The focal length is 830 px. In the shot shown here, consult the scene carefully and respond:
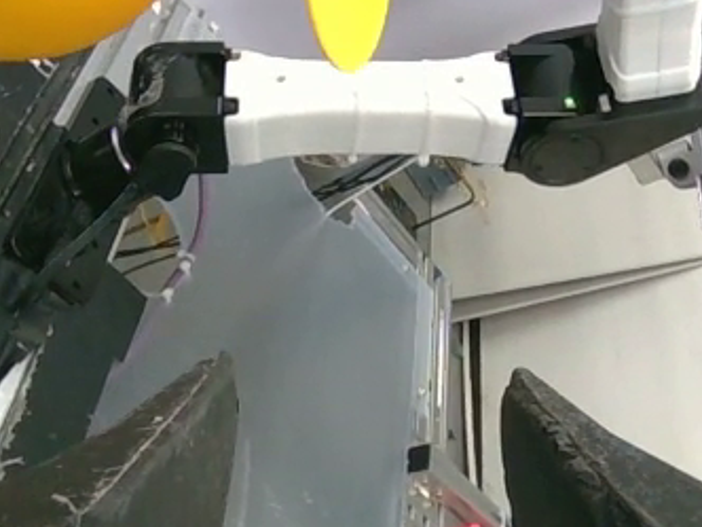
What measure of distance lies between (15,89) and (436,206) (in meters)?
2.613

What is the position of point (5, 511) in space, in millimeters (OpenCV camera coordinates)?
(-34, 24, 81)

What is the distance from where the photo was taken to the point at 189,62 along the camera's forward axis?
21.73 inches

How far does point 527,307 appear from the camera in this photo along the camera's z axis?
3.045m

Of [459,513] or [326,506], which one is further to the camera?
[459,513]

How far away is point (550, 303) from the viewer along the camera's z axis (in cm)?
300.1

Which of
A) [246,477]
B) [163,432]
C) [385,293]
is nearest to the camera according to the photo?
[163,432]

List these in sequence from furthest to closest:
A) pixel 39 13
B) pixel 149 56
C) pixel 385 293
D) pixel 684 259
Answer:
pixel 684 259 → pixel 385 293 → pixel 149 56 → pixel 39 13

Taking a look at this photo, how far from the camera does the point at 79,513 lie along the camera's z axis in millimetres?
79

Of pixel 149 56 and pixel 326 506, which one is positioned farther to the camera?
pixel 326 506

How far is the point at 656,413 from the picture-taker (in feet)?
8.166

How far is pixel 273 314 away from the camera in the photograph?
0.782 m

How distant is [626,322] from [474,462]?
69.5 centimetres

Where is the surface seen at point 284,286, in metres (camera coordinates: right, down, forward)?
(-0.064, 0.023, 0.812)

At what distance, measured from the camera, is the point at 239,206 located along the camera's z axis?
793 millimetres

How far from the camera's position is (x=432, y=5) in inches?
31.69

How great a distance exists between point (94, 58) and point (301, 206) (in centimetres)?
28.2

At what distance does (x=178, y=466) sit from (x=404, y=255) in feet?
3.191

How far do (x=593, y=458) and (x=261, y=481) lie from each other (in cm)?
61.6

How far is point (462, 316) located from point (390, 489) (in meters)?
2.266

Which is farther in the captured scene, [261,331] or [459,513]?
[459,513]

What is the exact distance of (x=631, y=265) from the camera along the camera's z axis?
2790mm

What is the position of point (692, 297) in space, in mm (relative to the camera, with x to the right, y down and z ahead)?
(1125, 112, 2690)
